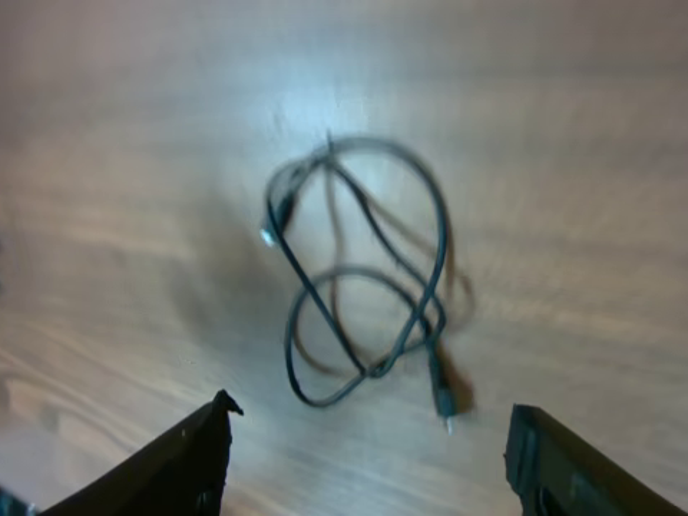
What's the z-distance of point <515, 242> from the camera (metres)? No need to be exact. 0.29 metres
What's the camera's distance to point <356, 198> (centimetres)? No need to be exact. 35 centimetres
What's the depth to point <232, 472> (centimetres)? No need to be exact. 47 centimetres
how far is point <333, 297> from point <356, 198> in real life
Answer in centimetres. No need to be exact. 8 centimetres
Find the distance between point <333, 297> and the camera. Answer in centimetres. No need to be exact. 38 centimetres
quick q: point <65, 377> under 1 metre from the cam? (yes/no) yes
